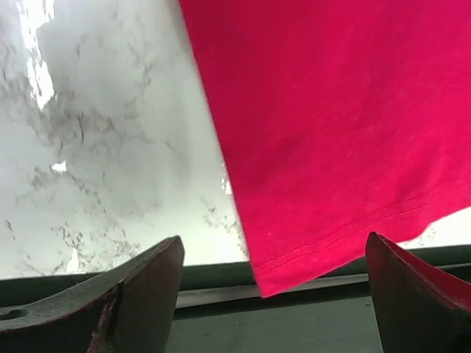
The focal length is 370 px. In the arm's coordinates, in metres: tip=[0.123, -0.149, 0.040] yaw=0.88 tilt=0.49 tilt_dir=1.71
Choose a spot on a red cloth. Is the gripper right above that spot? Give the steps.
Red cloth: pixel (381, 101)
Going straight down, the gripper lands at: (248, 205)
Error right in the image ≈ 0.066 m
Error up in the image ≈ 0.044 m
Image right, in the arm's axes = (cos(yaw), sin(yaw)) = (cos(0.88), sin(0.88)) = (0.637, 0.771)
Image up, in the arm's axes = (-sin(yaw), cos(yaw)) = (-0.771, 0.637)
Move = error right · image right + error up · image up = 0.066 · (0.637, 0.771) + 0.044 · (-0.771, 0.637) = (0.008, 0.079) m
New position = tip + move = (0.123, -0.149) + (0.008, 0.079) = (0.131, -0.070) m
Length of the move = √(0.008² + 0.079²) = 0.079 m
Lined up (within 0.02 m)? 0.079 ≥ 0.02, so no
